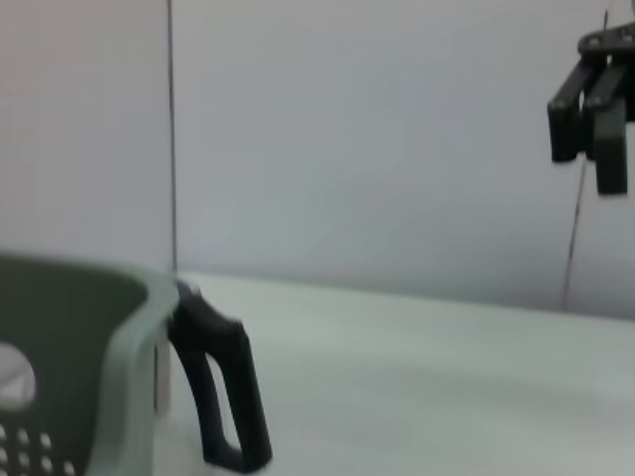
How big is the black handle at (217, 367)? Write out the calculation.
Real size ≈ 10.8 cm
Opposite edges: (195, 292), (248, 474)
Size in the image = √((248 - 195)² + (474 - 292)²) = 190 px
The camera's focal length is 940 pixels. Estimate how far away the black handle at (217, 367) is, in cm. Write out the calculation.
Depth = focal length × real size / size in the image = 940 × 10.8 / 190 = 53.4 cm
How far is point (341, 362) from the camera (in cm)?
74.5
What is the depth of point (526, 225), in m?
0.871
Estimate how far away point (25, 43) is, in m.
0.658
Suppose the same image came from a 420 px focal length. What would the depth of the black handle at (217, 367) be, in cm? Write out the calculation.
Depth = focal length × real size / size in the image = 420 × 10.8 / 190 = 23.9 cm
